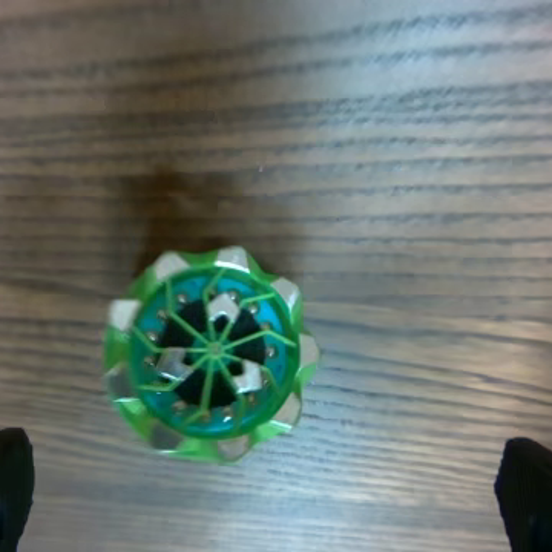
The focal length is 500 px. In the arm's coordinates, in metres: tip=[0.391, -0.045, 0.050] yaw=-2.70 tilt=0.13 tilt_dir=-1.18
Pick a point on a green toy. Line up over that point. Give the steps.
Green toy: at (210, 350)
Where the gripper would land: (264, 388)
Error right in the picture ≈ -0.014 m
Error up in the picture ≈ 0.009 m
Picture right, in the arm's axes = (cos(yaw), sin(yaw)) = (cos(-2.70), sin(-2.70)) = (-0.904, -0.427)
Picture up, in the arm's axes = (-sin(yaw), cos(yaw)) = (0.427, -0.904)
Move = error right × picture right + error up × picture up = -0.014 × (-0.904, -0.427) + 0.009 × (0.427, -0.904) = (0.016, -0.002) m
Target = tip + move = (0.391, -0.045) + (0.016, -0.002) = (0.407, -0.047) m
Length of the move = √(0.016² + (-0.002)²) = 0.016 m
Lined up to begin with (within 0.02 m)? 0.016 < 0.02, so yes
